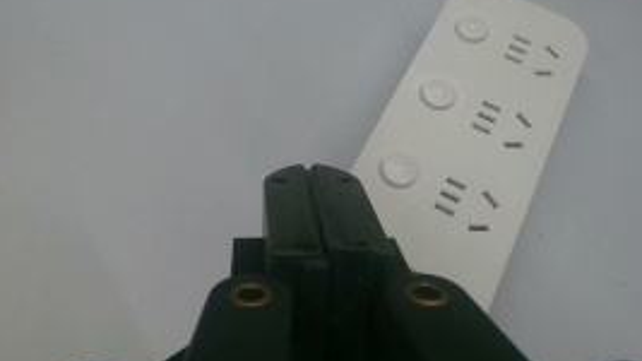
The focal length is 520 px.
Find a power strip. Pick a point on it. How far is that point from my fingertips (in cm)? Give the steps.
Where the fingertips would meet: at (292, 215), depth ≈ 11.2 cm
Power strip: at (477, 145), depth ≈ 20.9 cm
Ahead = object depth − fingertip depth = 20.9 − 11.2 = 9.7 cm
Right of the fingertips ≈ 8.2 cm
Down from the fingertips ≈ -2.1 cm
Straight-line distance = √(ahead² + right² + down²) = √(9.7² + 8.2² + (-2.1)²) = 12.9 cm
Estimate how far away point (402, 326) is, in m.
0.07
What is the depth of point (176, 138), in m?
0.25
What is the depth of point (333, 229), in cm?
8.4
